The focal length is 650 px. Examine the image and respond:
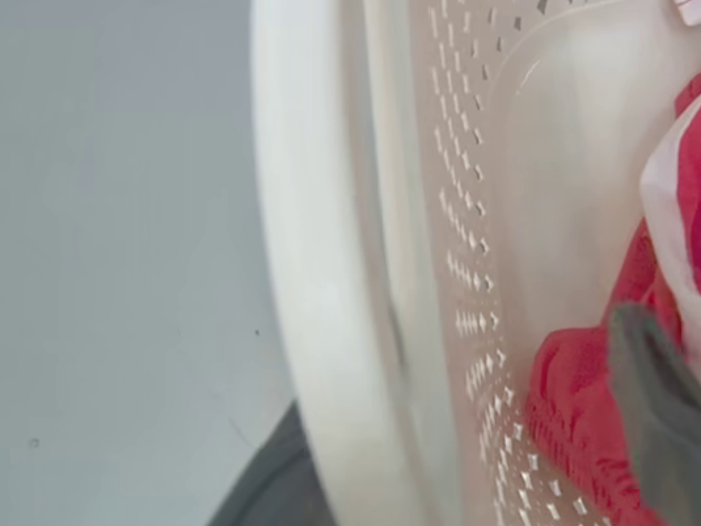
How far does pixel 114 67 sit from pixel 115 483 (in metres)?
0.145

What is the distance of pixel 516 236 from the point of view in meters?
0.194

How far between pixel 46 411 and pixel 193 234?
0.078 metres

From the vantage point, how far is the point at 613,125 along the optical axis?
0.193m

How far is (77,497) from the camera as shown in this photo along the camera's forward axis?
0.244 meters

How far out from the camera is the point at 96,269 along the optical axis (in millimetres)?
248

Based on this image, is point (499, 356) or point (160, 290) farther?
point (160, 290)

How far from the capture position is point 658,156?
162mm

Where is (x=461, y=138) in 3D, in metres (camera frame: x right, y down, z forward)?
(0.027, -0.031, 0.156)

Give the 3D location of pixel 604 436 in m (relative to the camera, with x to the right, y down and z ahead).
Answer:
(0.060, 0.042, 0.145)

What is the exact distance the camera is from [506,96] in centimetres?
19.6

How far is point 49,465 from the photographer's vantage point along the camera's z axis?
0.248 meters

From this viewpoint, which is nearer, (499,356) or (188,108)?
(499,356)

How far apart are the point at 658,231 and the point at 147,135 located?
0.588 feet

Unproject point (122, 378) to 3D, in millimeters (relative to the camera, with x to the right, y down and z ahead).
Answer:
(-75, 39, 244)

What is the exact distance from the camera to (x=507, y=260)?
0.190 m

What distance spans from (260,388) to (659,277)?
0.138m

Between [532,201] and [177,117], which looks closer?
[532,201]

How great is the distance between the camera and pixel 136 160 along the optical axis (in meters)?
0.246

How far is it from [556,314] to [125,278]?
150 mm

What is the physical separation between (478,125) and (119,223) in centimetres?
13.7
